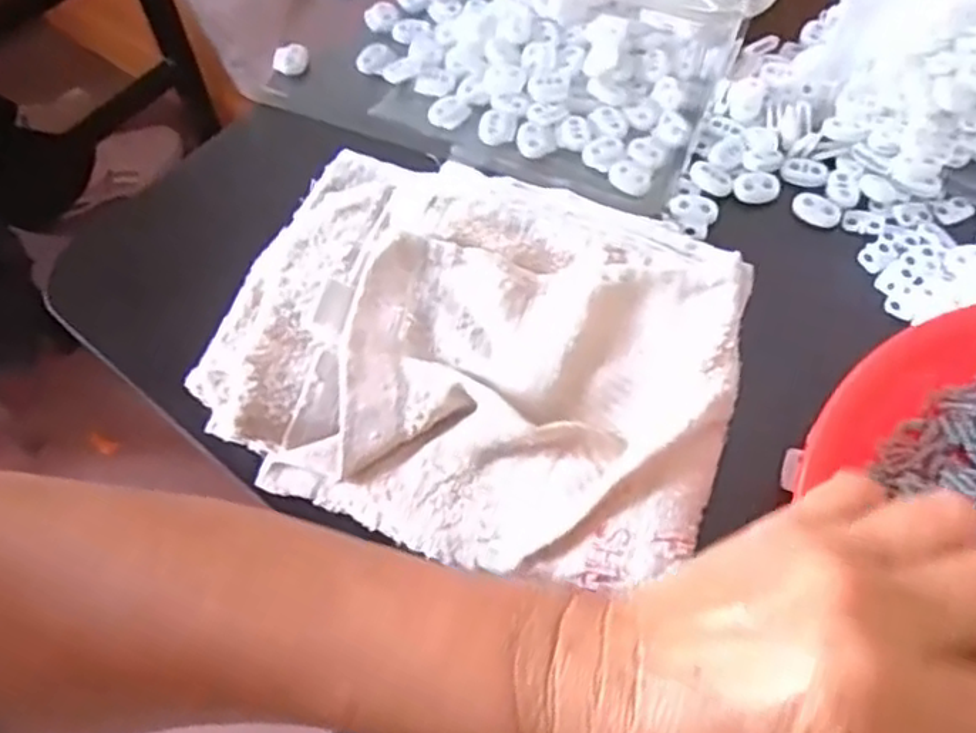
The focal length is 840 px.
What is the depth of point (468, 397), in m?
0.347
